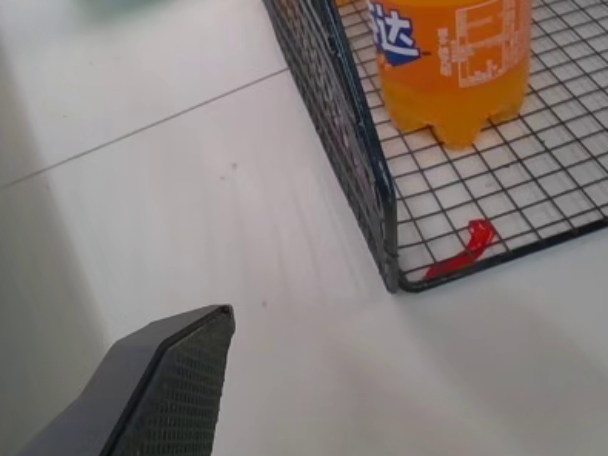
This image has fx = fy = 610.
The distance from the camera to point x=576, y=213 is 21.6cm.
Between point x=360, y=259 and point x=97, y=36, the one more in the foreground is point x=360, y=259.
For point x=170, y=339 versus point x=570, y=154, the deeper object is point x=570, y=154.
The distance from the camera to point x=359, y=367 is 19.5cm.
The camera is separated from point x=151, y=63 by 34.9cm.
